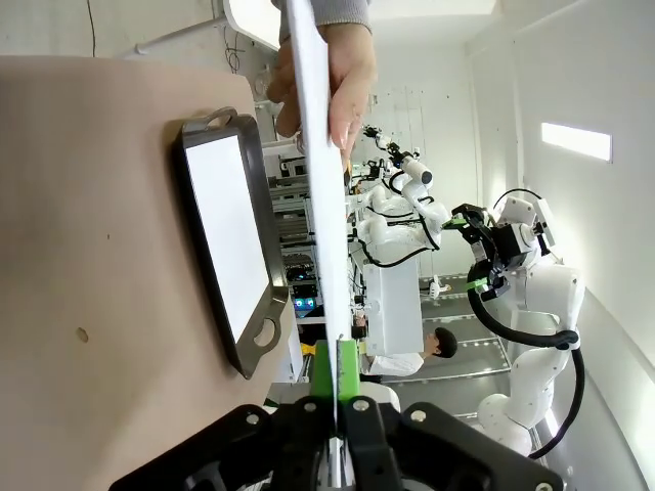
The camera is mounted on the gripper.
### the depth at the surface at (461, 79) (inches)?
173 inches.

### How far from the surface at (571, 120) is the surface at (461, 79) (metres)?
2.41 metres.

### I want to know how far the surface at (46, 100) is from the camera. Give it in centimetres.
23 centimetres.

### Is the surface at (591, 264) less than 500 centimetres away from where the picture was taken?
Yes.

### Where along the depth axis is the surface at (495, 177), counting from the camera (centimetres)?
425 centimetres.

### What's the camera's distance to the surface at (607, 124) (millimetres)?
1876 millimetres.

